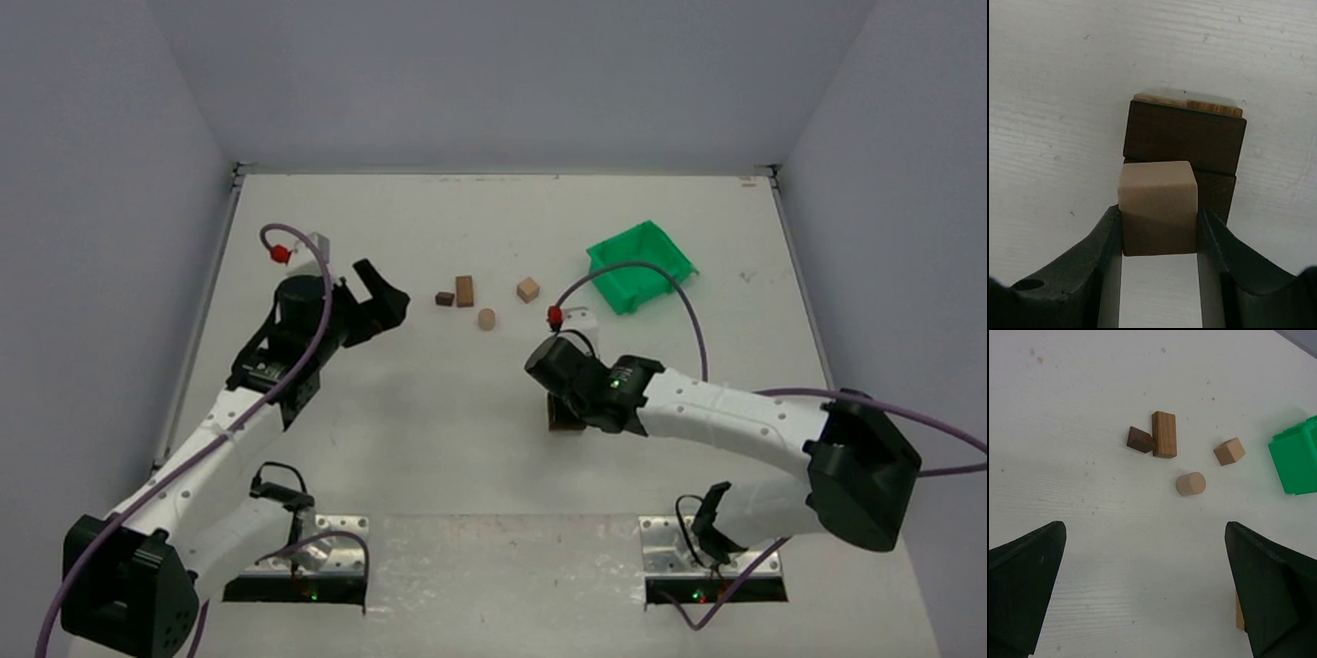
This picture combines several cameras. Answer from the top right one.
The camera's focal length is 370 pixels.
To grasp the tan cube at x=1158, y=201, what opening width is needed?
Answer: About 0.03 m.
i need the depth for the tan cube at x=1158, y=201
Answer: About 0.15 m.
